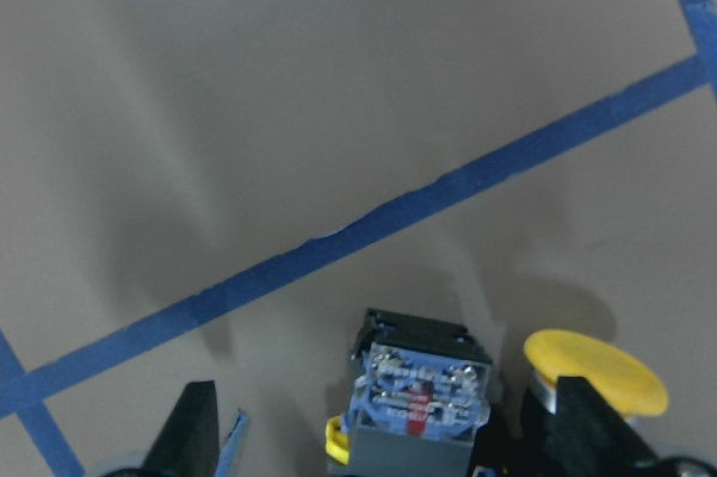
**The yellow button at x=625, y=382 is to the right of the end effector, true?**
Yes.

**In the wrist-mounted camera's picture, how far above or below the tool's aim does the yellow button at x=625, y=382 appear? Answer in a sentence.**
The gripper's vertical error to the yellow button at x=625, y=382, expressed in its own frame, is 0.8 cm up.

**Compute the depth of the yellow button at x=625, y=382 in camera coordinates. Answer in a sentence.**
From the look of it, the yellow button at x=625, y=382 is 14.7 cm from the camera.

